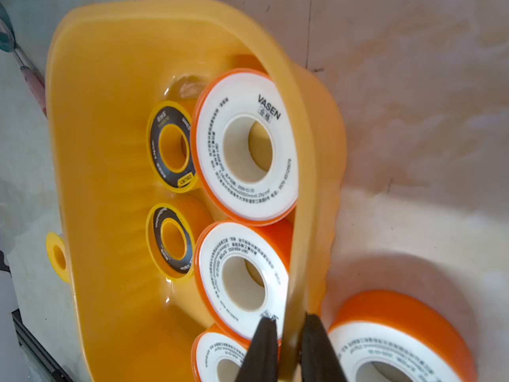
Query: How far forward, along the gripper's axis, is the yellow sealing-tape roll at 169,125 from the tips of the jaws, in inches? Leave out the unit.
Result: 4.2
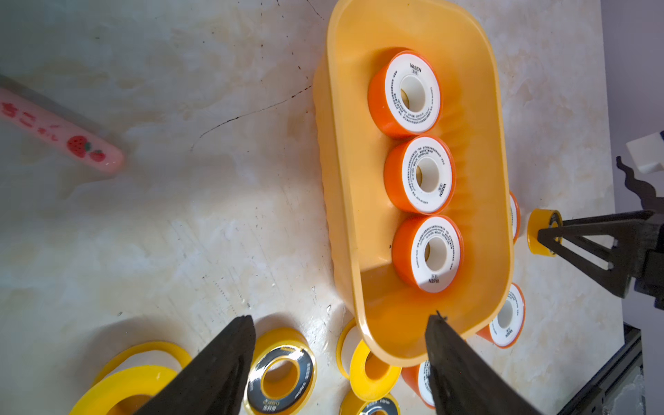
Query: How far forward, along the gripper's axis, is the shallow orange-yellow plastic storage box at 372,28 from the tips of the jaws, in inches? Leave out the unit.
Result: 6.2
